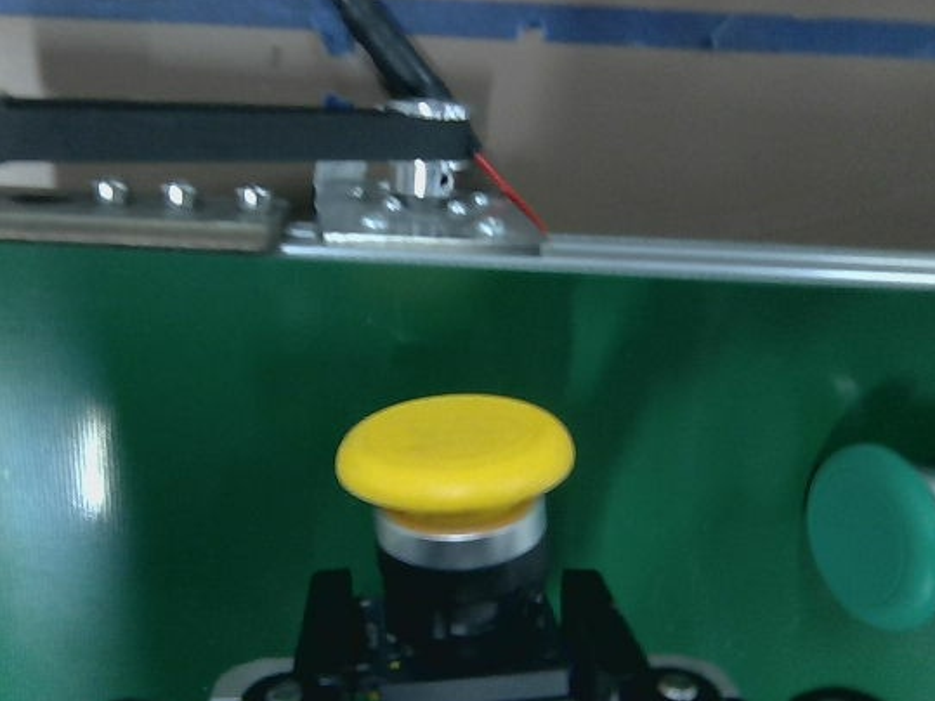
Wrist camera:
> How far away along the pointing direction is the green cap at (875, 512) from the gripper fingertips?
about 0.020 m
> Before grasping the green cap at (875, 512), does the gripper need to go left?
no
